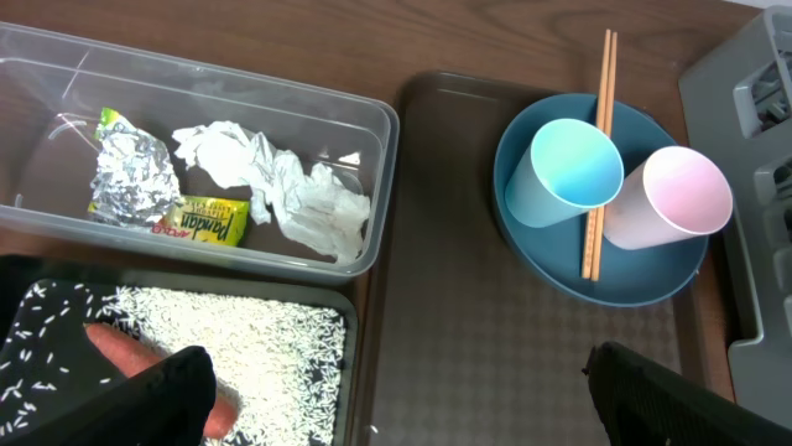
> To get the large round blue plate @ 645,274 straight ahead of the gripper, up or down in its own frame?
Down.
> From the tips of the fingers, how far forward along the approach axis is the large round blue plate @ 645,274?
233 millimeters.
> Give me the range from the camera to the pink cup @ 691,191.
343 millimeters.
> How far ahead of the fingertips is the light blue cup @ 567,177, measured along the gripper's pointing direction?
272 millimeters.
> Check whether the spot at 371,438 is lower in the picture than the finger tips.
Yes.
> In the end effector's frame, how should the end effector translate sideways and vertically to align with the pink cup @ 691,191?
Right: 251 millimeters, down: 54 millimeters.
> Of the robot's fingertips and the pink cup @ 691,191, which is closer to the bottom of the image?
The robot's fingertips.
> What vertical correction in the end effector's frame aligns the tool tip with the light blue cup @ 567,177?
Down: 50 millimeters.
